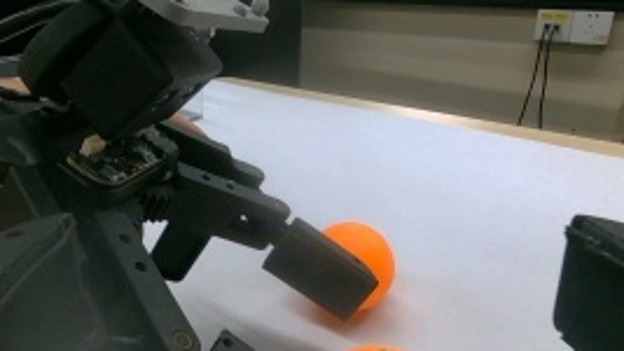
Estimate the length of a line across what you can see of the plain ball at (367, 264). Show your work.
Real size ≈ 3.6 cm
Opposite edges: (350, 221), (382, 299)
Size in the image = √((382 − 350)² + (299 − 221)²) = 84 px
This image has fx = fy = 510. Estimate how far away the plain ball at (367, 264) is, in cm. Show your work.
Distance = focal length × real size ÷ size in the image = 510 × 3.6 ÷ 84 = 21.9 cm
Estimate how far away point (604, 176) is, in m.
0.35
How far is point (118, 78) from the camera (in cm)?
13.5
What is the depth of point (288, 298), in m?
0.24
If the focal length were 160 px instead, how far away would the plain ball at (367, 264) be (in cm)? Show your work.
Distance = focal length × real size ÷ size in the image = 160 × 3.6 ÷ 84 = 6.9 cm
